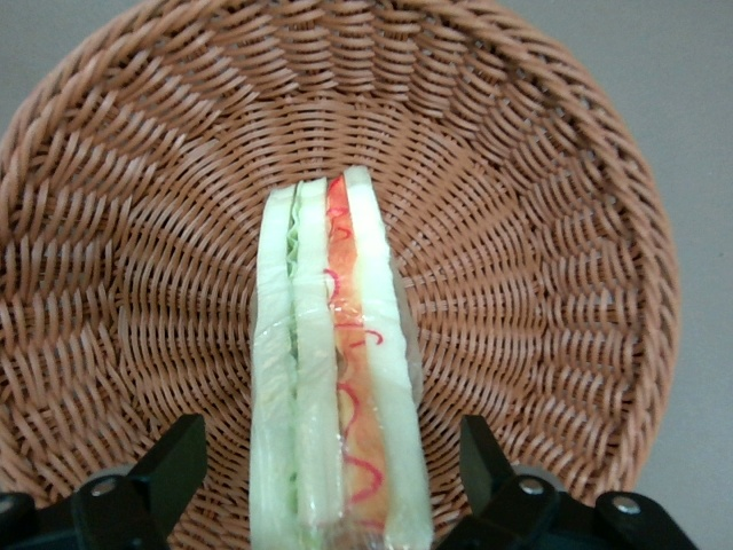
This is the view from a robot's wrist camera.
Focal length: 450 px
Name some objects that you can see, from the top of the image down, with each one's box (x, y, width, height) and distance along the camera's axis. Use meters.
1. brown wicker basket: [0, 0, 679, 548], 0.225 m
2. wrapped sandwich: [250, 167, 183, 383], 0.123 m

